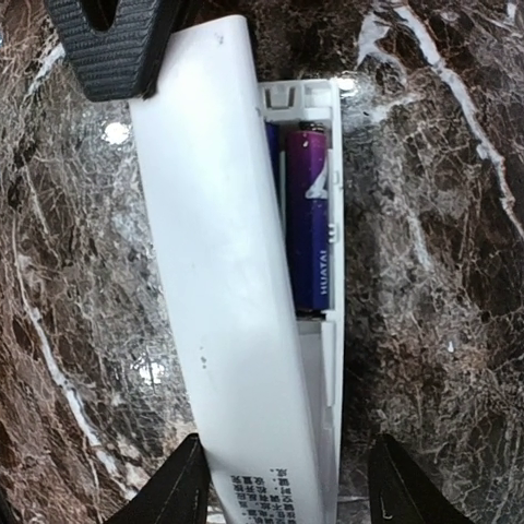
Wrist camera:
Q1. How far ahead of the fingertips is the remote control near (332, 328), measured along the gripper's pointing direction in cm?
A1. 0.9 centimeters.

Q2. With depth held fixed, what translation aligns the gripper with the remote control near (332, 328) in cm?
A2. 0.9 centimeters right, 3.7 centimeters up.

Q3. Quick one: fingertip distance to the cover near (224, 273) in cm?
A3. 5.6 centimeters.

